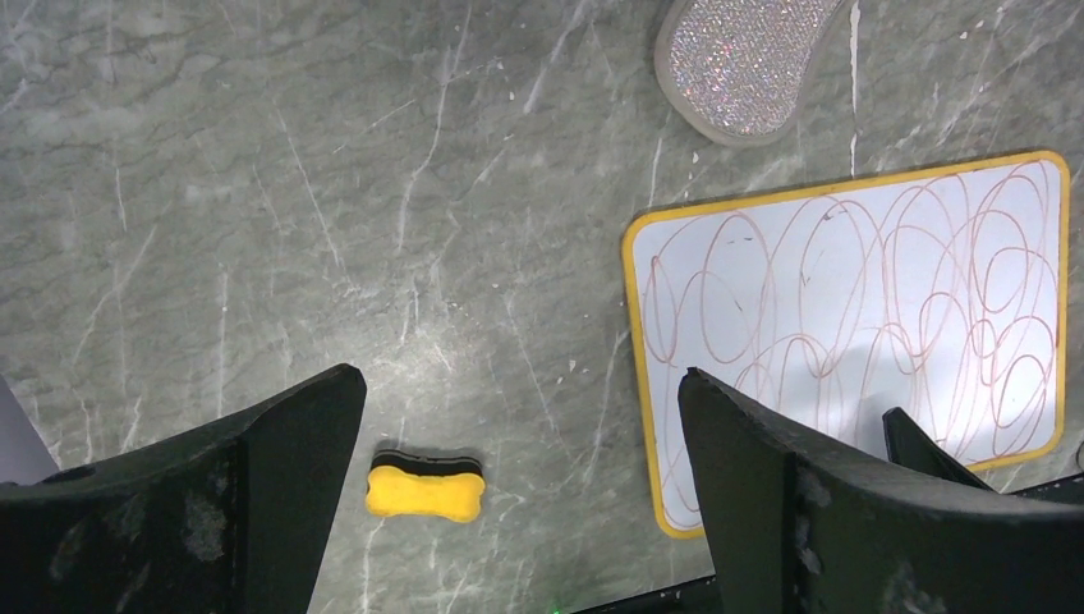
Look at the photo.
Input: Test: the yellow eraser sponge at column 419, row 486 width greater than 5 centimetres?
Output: no
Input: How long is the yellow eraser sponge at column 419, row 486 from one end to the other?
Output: That's around 7.1 centimetres.
